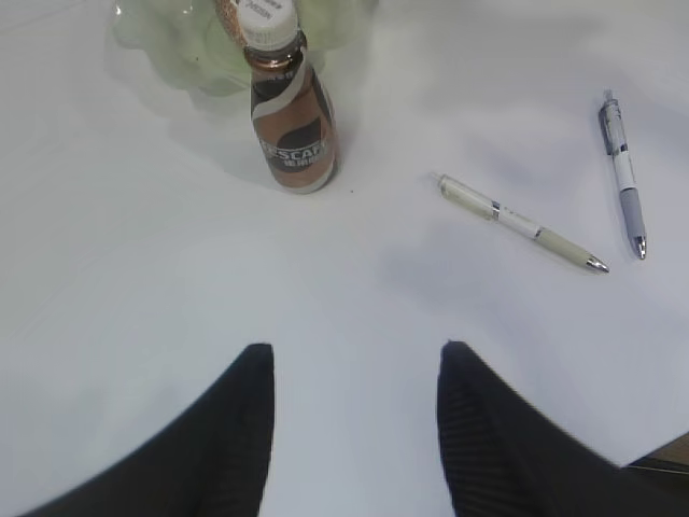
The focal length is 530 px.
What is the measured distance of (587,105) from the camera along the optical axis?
1.429 feet

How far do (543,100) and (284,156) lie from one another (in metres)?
0.225

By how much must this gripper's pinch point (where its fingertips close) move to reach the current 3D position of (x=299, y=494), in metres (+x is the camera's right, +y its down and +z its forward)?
(-0.031, 0.129, 0.218)

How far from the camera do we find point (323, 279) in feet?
1.289

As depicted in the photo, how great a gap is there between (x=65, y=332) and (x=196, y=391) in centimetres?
11.2

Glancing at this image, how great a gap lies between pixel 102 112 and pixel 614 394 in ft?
1.505

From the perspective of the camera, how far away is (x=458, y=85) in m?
0.453

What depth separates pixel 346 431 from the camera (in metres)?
0.351

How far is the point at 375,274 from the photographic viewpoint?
1.285 feet

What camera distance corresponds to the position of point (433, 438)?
0.345 m

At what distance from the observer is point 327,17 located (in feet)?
1.558

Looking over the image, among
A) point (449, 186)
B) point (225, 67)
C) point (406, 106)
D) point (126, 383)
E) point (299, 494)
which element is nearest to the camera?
point (299, 494)

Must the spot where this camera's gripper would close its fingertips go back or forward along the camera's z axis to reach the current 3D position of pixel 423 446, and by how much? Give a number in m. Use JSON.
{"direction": "forward", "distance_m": 0.224}

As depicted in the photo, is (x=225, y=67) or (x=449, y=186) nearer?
(x=449, y=186)

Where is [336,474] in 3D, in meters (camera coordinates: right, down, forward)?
(-0.006, 0.149, 0.341)

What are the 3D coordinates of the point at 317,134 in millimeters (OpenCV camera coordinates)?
(-19, -73, 358)

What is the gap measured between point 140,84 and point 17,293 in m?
0.205

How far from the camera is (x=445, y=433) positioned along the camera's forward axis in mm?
111

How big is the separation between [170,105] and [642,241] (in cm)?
39.4

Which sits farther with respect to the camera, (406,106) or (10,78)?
(10,78)

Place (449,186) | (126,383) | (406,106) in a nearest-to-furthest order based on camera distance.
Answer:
(126,383) < (449,186) < (406,106)

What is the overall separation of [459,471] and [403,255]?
29.7 centimetres

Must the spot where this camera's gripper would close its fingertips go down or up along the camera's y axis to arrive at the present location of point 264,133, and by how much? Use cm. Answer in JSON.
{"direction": "up", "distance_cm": 10.4}

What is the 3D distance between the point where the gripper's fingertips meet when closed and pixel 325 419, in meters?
0.250

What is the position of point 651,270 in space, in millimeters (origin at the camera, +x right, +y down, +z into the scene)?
(216, 21, 378)

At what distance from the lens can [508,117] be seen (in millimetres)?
436
